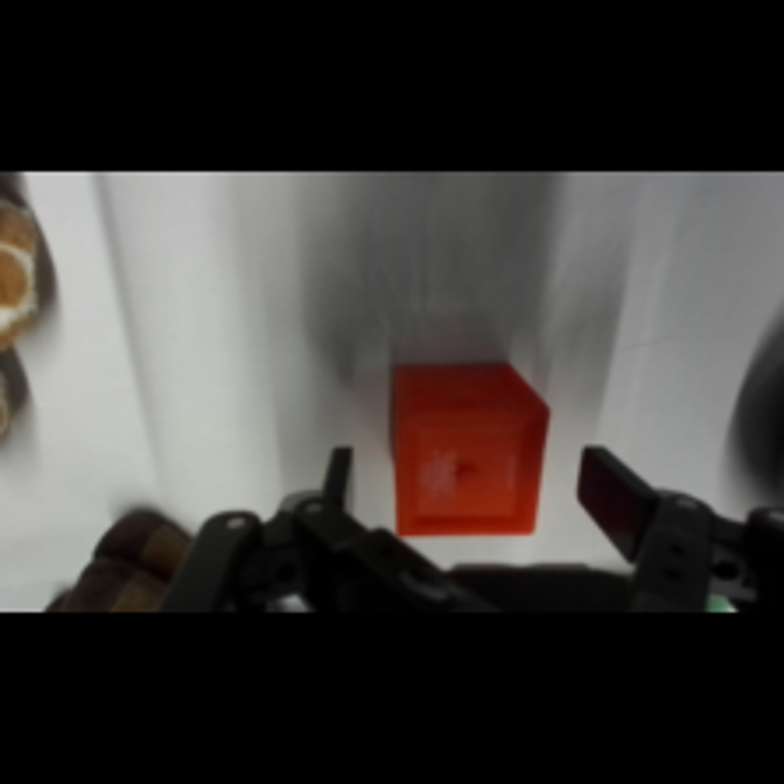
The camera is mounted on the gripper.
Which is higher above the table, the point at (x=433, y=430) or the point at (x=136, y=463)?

the point at (x=433, y=430)

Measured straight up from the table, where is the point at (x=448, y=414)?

4.9 cm

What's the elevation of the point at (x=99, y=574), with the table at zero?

4.2 cm

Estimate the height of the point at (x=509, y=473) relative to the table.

4.9 cm

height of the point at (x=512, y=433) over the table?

5.0 cm

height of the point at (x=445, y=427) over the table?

5.0 cm

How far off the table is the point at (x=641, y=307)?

0.0 cm

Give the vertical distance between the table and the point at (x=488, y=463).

4.9 cm

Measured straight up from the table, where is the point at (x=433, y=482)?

5.0 cm

